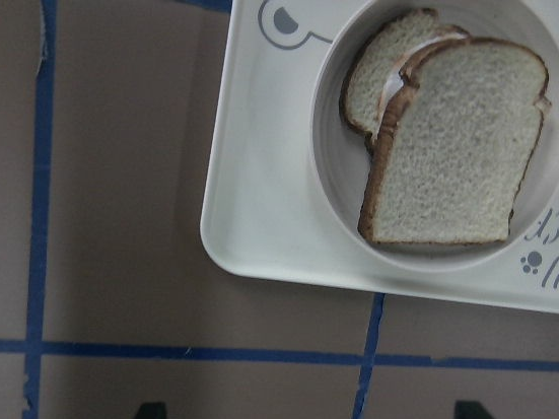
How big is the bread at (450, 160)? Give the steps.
Physical span ≈ 13.1 cm
Edge pixels: (426, 242), (486, 39)
Span in the image = √((486 − 426)² + (242 − 39)²) = 212 px
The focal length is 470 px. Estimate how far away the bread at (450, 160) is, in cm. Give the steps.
Depth = focal length × physical span / span in the image = 470 × 13.1 / 212 = 29.0 cm
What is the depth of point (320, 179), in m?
0.303
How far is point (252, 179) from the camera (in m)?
0.319
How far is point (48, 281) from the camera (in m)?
0.305
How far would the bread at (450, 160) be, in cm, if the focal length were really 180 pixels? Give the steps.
Depth = focal length × physical span / span in the image = 180 × 13.1 / 212 = 11.1 cm
